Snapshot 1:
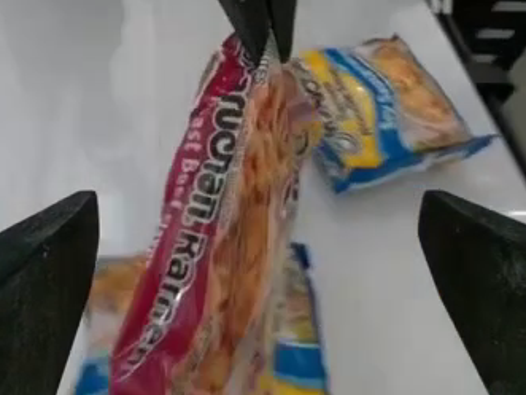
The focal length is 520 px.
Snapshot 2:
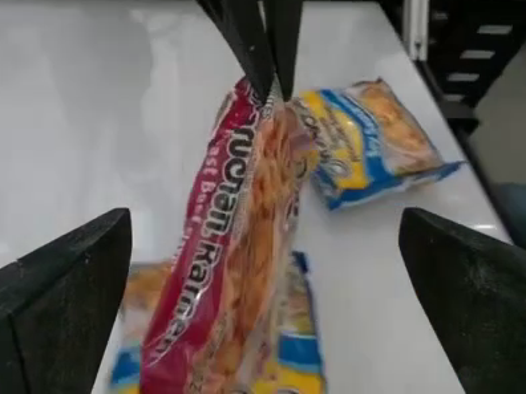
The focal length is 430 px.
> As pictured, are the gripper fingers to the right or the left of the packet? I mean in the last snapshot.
left
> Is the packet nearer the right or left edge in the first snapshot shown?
right
